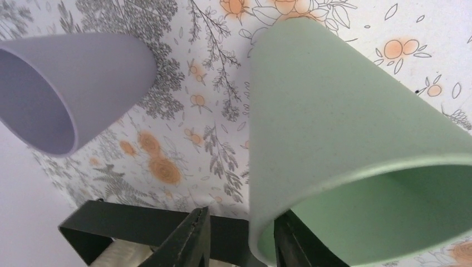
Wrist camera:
**Question:** Would pulling the lavender tumbler located at column 72, row 89 toward the mint-green tumbler located at column 334, row 139 mean dragging it to the left in the image?
(A) no
(B) yes
**Answer:** A

**Question:** With y measured downward from the top of the image, whose center has the lower y number, the mint-green tumbler located at column 334, row 139 or the lavender tumbler located at column 72, row 89?
(A) the mint-green tumbler
(B) the lavender tumbler
**Answer:** B

**Question:** To check whether a tray fits between them, you run a ruler from the lavender tumbler located at column 72, row 89 toward the mint-green tumbler located at column 334, row 139. Which way in the picture does it point, left or right?
(A) left
(B) right
**Answer:** B

